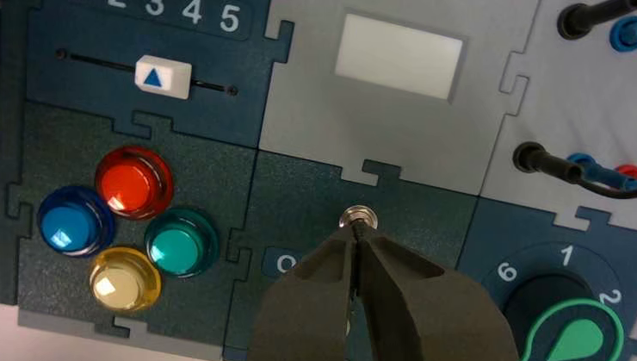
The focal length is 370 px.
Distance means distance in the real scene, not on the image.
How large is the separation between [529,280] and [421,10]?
13.3cm

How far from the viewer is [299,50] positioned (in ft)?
0.490

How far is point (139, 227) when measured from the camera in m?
0.171

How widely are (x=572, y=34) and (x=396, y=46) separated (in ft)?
0.234

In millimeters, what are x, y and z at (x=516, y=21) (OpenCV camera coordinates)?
(81, -65, 143)

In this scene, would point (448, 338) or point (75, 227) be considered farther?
point (75, 227)

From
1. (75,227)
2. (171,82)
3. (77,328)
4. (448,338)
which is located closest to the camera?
(448,338)

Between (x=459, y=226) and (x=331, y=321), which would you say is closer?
(x=331, y=321)

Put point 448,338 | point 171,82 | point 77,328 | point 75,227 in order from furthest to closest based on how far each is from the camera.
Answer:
point 77,328, point 75,227, point 171,82, point 448,338

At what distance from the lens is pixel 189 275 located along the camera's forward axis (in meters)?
0.170

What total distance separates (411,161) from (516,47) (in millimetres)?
64

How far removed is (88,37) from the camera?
5.94 inches

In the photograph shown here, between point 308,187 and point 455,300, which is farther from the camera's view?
point 308,187

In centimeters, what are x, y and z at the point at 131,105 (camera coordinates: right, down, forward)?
(-7.9, -3.2, 15.7)

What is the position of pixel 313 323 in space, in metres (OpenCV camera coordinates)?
(-0.001, 0.028, 0.072)

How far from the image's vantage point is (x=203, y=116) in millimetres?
157

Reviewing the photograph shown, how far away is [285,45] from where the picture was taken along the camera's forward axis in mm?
149

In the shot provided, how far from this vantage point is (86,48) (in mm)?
152

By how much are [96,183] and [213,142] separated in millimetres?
52

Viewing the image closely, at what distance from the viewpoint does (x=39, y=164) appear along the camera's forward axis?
16.5 centimetres

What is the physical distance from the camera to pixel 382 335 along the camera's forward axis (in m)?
0.109

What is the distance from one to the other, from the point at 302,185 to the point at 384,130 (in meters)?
0.043

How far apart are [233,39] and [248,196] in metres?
0.067
